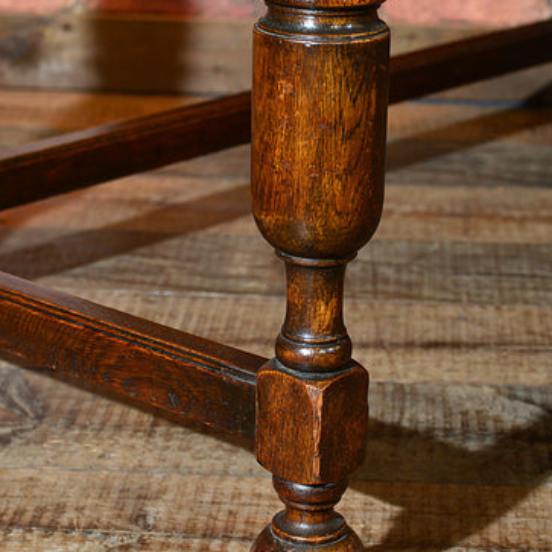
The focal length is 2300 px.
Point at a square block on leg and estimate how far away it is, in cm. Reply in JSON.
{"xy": [310, 423], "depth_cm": 128.6}
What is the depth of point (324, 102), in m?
1.236
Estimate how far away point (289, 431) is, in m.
1.298
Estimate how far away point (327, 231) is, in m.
1.257
